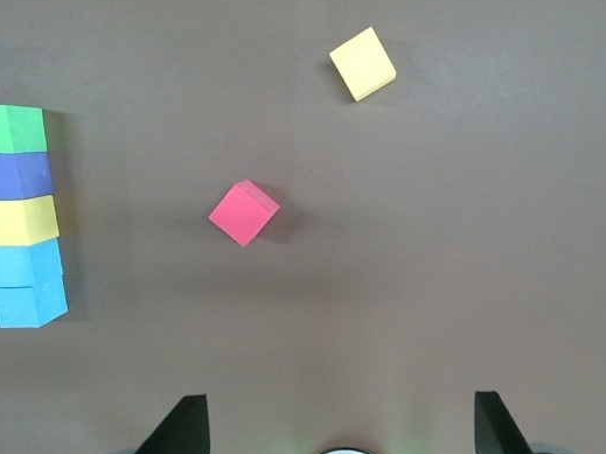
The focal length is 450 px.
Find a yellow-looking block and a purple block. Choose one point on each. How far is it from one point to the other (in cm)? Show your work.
Yellow-looking block: pixel (362, 62), depth: about 54.9 cm
Purple block: pixel (22, 173), depth: about 59.3 cm
Offset across the image: about 46.9 cm
Depth offset = 59.3 - 54.9 = 4.4 cm
Straight-line distance = sqrt(offset across the image^2 + depth offset^2) = sqrt(46.9^2 + 4.4^2) = 47.1 cm
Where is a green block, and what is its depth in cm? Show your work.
Position in the image: (20, 124)
Opposite edges: (21, 106), (21, 152)
Apparent size = 152 - 106 = 46 px
Physical size: about 5.9 cm
Depth = focal length * physical size / apparent size = 450 * 5.9 / 46 = 57.7 cm
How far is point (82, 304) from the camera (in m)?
0.686
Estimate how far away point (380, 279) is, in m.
0.671
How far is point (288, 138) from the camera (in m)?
0.628
